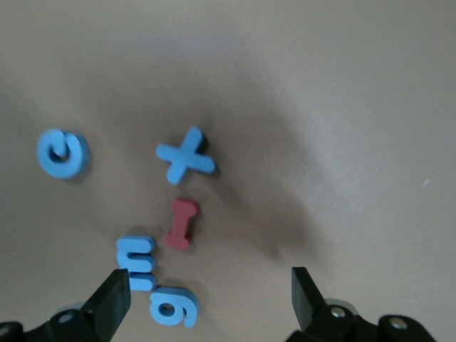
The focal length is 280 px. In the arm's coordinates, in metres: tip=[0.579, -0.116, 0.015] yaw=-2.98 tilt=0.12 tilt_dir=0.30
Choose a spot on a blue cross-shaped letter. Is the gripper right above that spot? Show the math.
Blue cross-shaped letter: at (184, 158)
Going straight down, the gripper lands at: (216, 257)
Error right in the picture ~ -0.017 m
Error up in the picture ~ 0.067 m
Picture right, in the arm's axes = (cos(yaw), sin(yaw)) = (cos(-2.98), sin(-2.98)) = (-0.987, -0.161)
Picture up, in the arm's axes = (-sin(yaw), cos(yaw)) = (0.161, -0.987)
Move = error right * picture right + error up * picture up = -0.017 * (-0.987, -0.161) + 0.067 * (0.161, -0.987) = (0.028, -0.063) m
Goal = tip + move = (0.579, -0.116) + (0.028, -0.063) = (0.607, -0.179) m
Length of the move = sqrt(0.028**2 + (-0.063)**2) = 0.069 m
Lined up (within 0.02 m)? 0.069 >= 0.02, so no
